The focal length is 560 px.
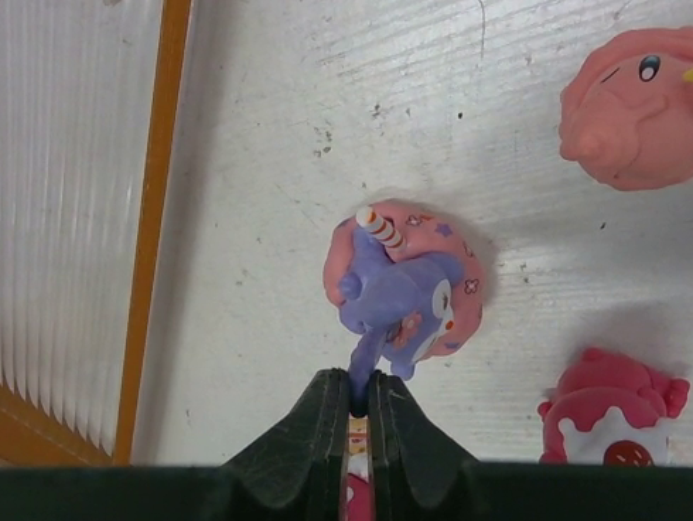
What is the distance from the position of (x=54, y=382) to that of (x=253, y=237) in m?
0.203

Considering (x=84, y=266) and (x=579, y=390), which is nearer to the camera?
(x=579, y=390)

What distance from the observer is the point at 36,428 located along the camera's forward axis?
362 mm

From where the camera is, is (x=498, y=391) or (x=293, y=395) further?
(x=293, y=395)

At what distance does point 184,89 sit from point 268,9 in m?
0.054

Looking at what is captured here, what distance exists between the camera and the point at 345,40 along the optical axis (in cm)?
20.3

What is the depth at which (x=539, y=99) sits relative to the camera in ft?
0.596

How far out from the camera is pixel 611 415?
0.158 metres

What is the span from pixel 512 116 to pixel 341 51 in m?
0.066

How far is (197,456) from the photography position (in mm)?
323

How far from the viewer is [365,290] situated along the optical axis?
0.172m

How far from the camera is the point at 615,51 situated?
0.414ft

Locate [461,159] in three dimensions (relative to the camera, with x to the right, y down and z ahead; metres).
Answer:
(0.041, -0.036, 0.199)

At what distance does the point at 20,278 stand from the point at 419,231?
261 mm

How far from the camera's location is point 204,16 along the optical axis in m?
0.225

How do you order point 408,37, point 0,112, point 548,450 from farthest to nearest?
point 0,112, point 408,37, point 548,450

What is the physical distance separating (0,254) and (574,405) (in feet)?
1.068

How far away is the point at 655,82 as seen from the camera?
110mm

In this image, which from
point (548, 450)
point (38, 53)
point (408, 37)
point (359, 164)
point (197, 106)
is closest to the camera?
point (548, 450)

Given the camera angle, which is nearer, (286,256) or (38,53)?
(286,256)

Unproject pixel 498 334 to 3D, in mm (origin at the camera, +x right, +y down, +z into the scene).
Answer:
(59, 29, 215)

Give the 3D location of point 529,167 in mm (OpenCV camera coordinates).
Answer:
(63, -31, 190)
